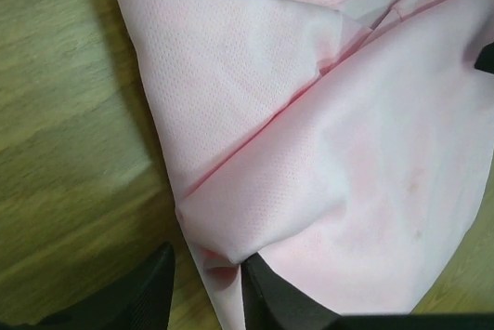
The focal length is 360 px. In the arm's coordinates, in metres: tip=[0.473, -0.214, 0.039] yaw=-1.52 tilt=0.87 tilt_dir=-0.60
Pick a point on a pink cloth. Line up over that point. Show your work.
Pink cloth: at (326, 113)
Where the gripper would land: (205, 250)
Error right in the picture ≈ 0.055 m
Error up in the picture ≈ 0.055 m
Picture right, in the arm's axes = (cos(yaw), sin(yaw)) = (cos(-1.52), sin(-1.52)) = (0.051, -0.999)
Picture up, in the arm's axes = (-sin(yaw), cos(yaw)) = (0.999, 0.051)
Move = error right × picture right + error up × picture up = 0.055 × (0.051, -0.999) + 0.055 × (0.999, 0.051) = (0.058, -0.052) m
New position = tip + move = (0.473, -0.214) + (0.058, -0.052) = (0.531, -0.266) m
Distance to move = √(0.058² + (-0.052)²) = 0.078 m
Lined up to begin with (within 0.02 m)? 0.078 ≥ 0.02, so no
